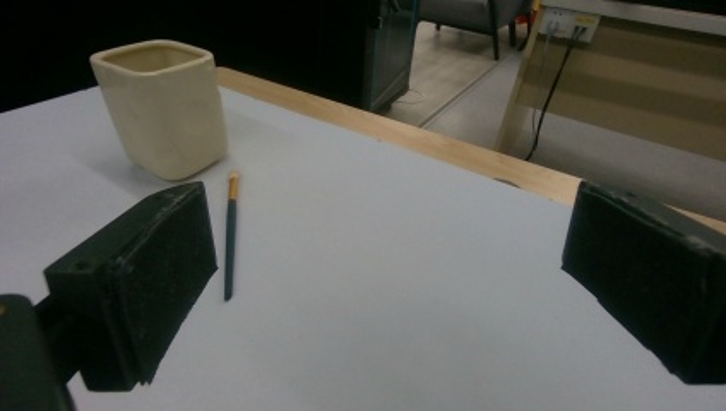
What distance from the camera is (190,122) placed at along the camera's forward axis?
0.338m

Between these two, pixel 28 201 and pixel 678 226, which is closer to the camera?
pixel 678 226

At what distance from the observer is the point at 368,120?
1.767ft

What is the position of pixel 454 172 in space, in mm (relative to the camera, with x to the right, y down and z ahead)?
(101, -36, 409)

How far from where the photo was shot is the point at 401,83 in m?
2.228

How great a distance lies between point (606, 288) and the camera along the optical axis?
3.11 inches

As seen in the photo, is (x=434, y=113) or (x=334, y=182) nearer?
(x=334, y=182)

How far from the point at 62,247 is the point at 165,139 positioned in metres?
0.116

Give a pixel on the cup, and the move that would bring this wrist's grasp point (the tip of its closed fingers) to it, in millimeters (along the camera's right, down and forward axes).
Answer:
[161,107], offset (-177, -89, 199)

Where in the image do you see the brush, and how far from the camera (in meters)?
[230,238], 0.304 meters

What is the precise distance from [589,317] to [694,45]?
1.335 meters

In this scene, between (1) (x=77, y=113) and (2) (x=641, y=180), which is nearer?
(1) (x=77, y=113)

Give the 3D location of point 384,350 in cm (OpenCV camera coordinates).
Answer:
(1.4, 9.3, 23.8)

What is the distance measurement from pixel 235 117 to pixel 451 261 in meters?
0.333

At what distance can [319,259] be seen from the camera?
0.972 feet

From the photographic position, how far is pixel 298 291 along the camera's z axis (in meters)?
0.270

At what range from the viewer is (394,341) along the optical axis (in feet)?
0.799

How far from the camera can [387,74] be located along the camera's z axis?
193.0cm

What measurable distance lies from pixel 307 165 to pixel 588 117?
4.515ft
